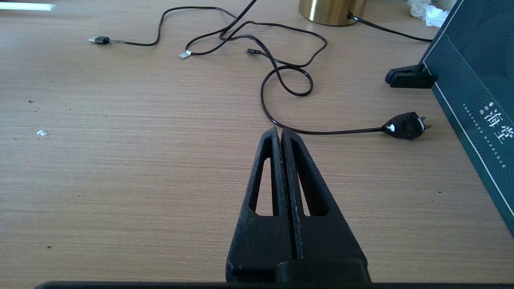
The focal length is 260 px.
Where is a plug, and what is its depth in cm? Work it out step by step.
Position in the image: (406, 127)
Endpoints: (400, 114), (412, 139)
Size in the image = sqrt((412 - 400)^2 + (139 - 114)^2) = 28 px
Physical size ≈ 3.2 cm
Depth = focal length * physical size / size in the image = 260 * 3.2 / 28 = 29.7 cm
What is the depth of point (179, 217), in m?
0.244
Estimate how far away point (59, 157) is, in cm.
28.2
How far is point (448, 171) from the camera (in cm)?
28.7
